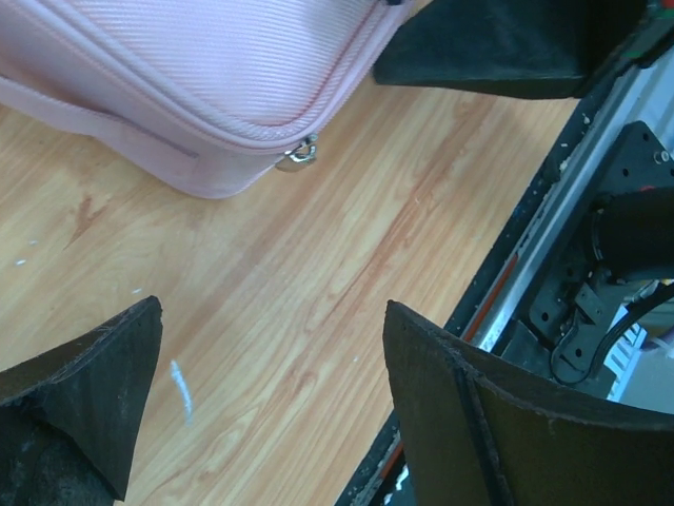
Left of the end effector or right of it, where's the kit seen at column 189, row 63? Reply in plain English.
I'm going with left.
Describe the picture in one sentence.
A pink zippered case lies on a light wood-grain surface, with black gripper fingers at the edges and a metal rail and black mechanical parts on the right.
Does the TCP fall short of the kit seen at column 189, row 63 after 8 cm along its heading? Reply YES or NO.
NO
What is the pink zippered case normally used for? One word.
Storage
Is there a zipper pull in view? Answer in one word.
Yes
